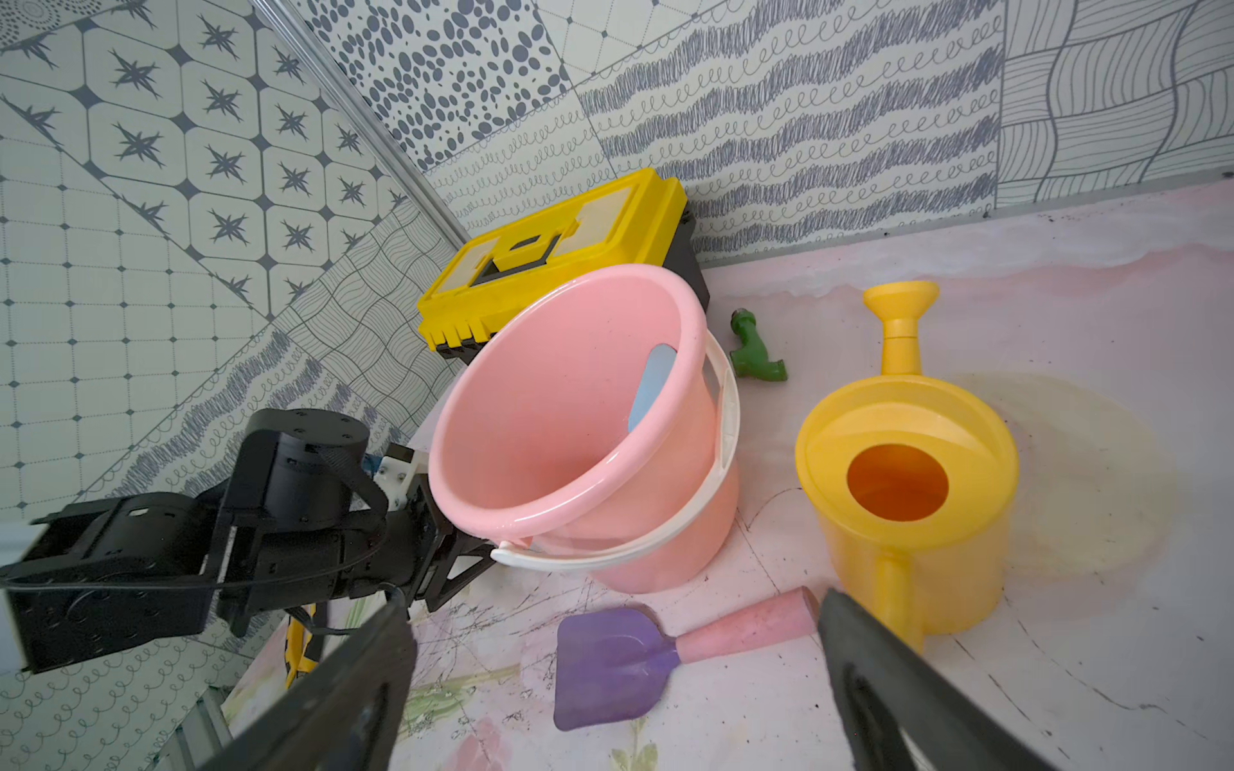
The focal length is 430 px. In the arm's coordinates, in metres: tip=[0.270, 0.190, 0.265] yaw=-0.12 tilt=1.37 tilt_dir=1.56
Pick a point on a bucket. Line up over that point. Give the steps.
Bucket: pixel (610, 499)
Where the gripper would land: below the picture
Offset right in the picture ≈ -0.050 m
Offset up in the picture ≈ 0.103 m
Picture right, in the arm's axes = (cos(yaw), sin(yaw)) = (cos(-0.12), sin(-0.12)) = (0.993, -0.120)
Picture up, in the arm's axes = (-sin(yaw), cos(yaw)) = (0.120, 0.993)
Move = offset right × picture right + offset up × picture up = -0.050 × (0.993, -0.120) + 0.103 × (0.120, 0.993) = (-0.037, 0.108) m
New position = tip + move = (0.270, 0.190) + (-0.037, 0.108) = (0.233, 0.298) m
Length of the move = √((-0.037)² + 0.108²) = 0.114 m
Lined up to begin with (within 0.02 m)? 0.114 ≥ 0.02, so no
